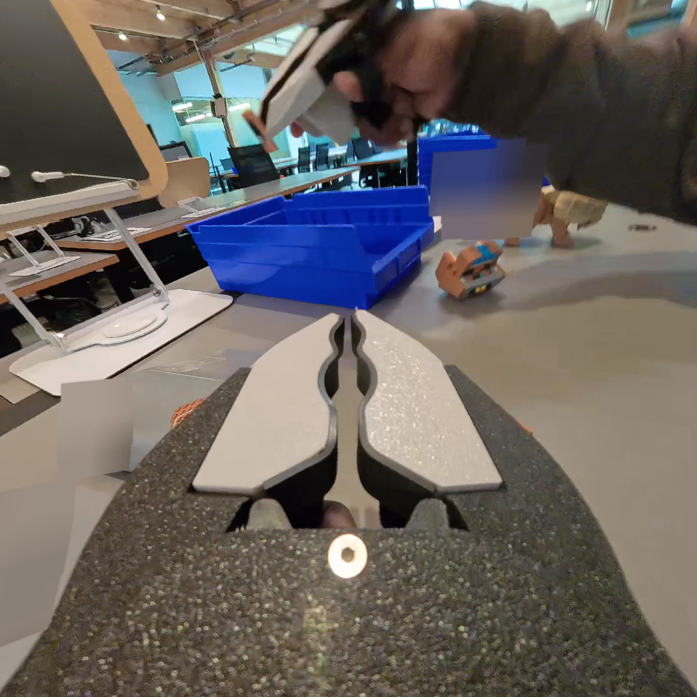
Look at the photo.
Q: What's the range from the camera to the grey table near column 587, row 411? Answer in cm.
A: 21.4 cm
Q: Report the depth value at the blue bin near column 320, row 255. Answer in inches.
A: 13.9 in
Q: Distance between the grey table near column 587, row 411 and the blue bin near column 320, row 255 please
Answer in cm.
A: 27.8 cm
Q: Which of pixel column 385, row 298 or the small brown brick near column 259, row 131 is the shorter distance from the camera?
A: The small brown brick near column 259, row 131
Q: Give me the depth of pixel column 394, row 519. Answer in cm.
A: 17.2 cm
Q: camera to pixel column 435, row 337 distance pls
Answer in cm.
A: 31.2 cm
